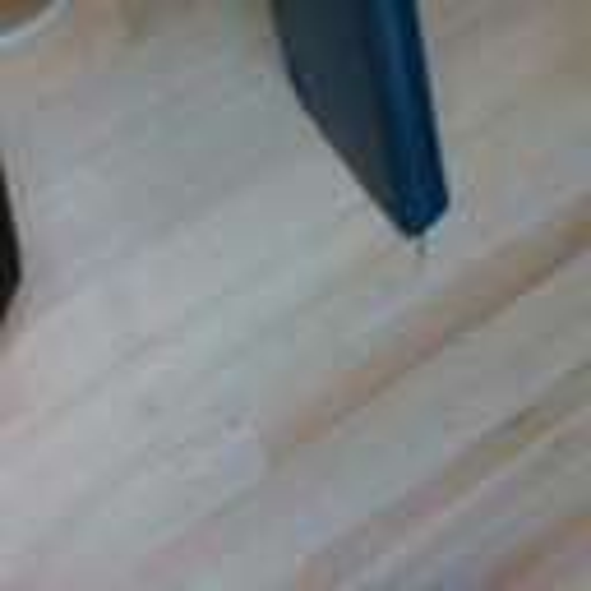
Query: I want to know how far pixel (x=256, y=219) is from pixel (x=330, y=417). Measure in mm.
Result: 117mm
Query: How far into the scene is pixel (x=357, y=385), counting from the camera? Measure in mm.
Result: 377mm
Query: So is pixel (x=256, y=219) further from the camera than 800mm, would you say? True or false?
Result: False
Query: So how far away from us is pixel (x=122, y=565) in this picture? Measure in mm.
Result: 371mm
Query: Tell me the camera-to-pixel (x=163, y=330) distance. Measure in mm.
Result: 331mm
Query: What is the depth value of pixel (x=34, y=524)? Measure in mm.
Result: 344mm
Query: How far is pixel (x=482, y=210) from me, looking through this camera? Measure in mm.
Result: 361mm
